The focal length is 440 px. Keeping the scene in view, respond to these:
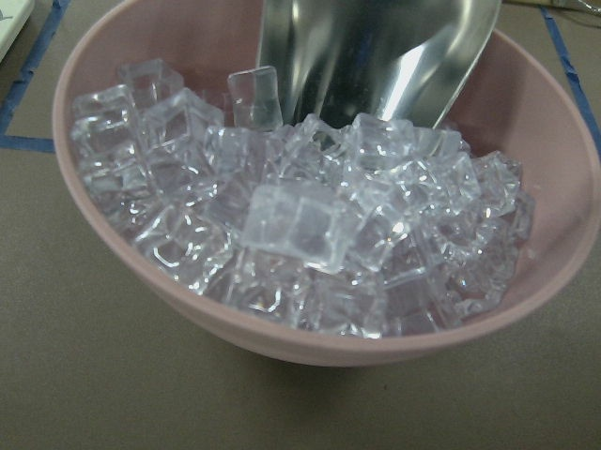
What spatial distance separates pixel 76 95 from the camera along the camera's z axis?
167 millimetres

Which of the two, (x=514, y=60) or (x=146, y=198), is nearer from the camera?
(x=146, y=198)

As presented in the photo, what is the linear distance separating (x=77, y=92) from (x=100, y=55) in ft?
0.073

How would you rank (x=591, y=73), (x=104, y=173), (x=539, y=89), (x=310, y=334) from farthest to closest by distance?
(x=591, y=73)
(x=539, y=89)
(x=104, y=173)
(x=310, y=334)

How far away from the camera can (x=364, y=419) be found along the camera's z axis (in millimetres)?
206

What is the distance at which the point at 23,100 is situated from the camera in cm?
27.4

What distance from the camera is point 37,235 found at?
232 mm

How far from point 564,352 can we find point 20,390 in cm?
27.2

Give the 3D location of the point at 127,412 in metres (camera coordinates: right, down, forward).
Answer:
(-0.078, 0.083, 0.196)

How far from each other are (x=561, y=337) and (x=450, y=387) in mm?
74

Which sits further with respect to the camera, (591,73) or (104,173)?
(591,73)

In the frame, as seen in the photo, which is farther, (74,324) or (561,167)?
(74,324)

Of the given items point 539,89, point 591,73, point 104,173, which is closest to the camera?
point 104,173

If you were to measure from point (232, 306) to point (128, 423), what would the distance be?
0.089 metres

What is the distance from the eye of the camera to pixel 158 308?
22.0 cm

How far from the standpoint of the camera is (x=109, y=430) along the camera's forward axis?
0.628 ft

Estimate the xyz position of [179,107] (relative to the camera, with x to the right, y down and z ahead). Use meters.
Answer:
(-0.053, -0.053, 0.192)

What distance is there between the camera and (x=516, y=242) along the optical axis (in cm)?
18.4

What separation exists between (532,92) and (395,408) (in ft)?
0.525

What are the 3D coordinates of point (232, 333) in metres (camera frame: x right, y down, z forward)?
(-0.022, 0.034, 0.139)

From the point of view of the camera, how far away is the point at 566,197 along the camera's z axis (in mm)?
173

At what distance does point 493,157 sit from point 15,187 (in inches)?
9.92

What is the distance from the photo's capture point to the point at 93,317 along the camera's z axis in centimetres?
21.4
